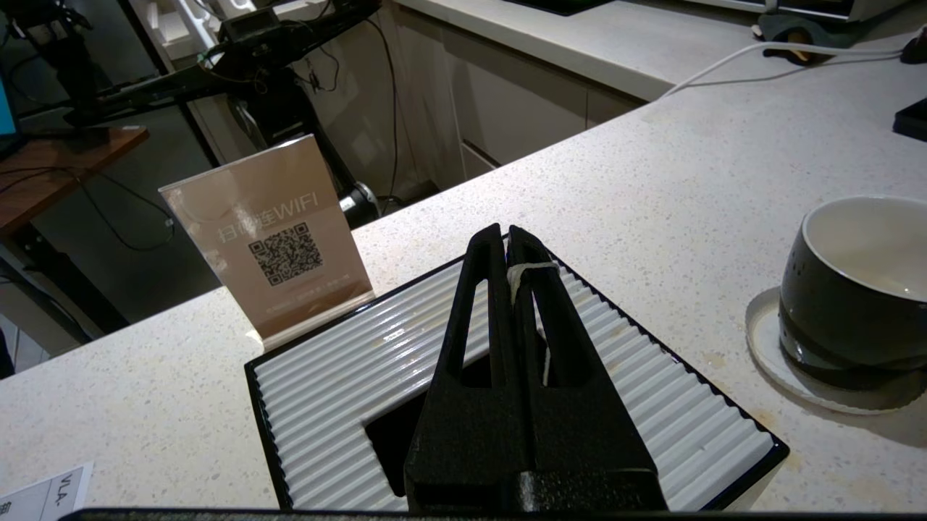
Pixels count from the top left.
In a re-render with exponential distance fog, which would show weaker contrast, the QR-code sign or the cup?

The QR-code sign

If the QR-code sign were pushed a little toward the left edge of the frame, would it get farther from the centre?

Yes

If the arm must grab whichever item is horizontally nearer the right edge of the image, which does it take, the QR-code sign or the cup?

The cup

